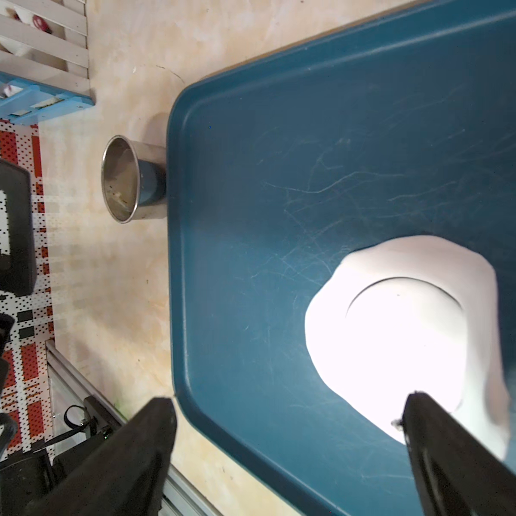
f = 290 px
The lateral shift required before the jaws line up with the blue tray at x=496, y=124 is 8.5 cm right.
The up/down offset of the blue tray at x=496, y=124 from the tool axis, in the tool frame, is 7.9 cm up.
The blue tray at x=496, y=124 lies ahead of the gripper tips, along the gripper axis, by 6.6 cm.
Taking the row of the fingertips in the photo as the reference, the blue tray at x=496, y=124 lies above it.
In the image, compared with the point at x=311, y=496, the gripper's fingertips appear higher.
